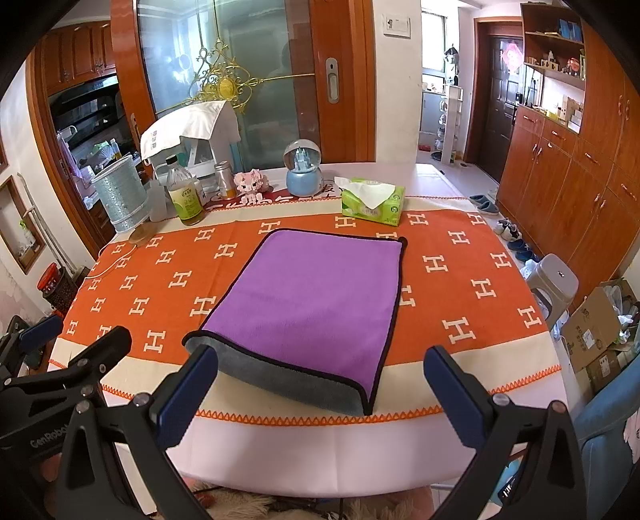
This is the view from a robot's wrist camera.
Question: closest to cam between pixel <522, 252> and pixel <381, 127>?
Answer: Pixel <381, 127>

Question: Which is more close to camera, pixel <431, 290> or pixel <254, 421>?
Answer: Pixel <254, 421>

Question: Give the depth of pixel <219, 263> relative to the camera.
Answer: Roughly 484 millimetres

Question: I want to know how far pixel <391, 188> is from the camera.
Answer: Roughly 493 millimetres

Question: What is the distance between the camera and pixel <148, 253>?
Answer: Roughly 535 millimetres

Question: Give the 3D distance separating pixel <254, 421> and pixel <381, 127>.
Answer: Roughly 869 millimetres

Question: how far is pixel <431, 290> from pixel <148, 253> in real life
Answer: Roughly 673 millimetres

